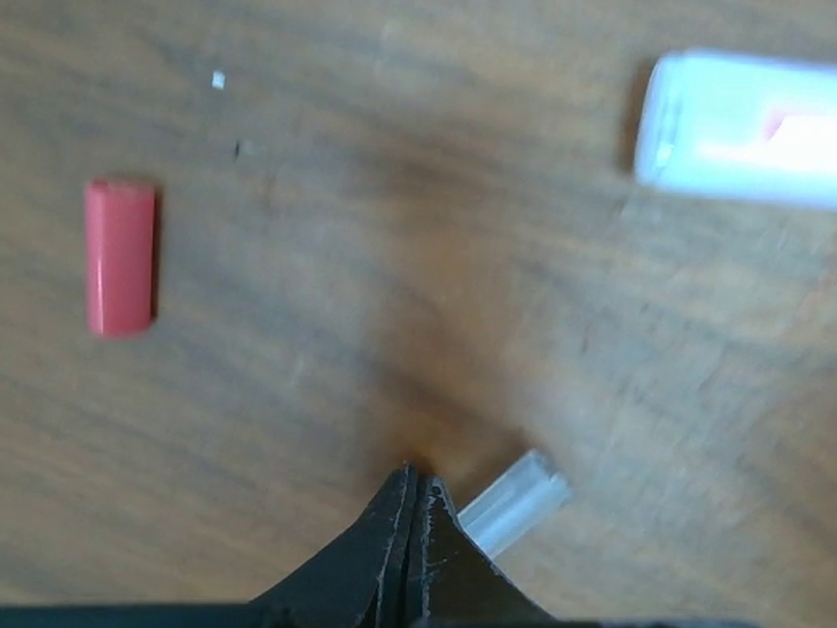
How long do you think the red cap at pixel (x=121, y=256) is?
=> About 31 mm.
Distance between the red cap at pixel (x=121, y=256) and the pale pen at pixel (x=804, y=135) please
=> Best guess: 131 mm.
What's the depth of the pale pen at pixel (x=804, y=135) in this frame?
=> 109 mm.
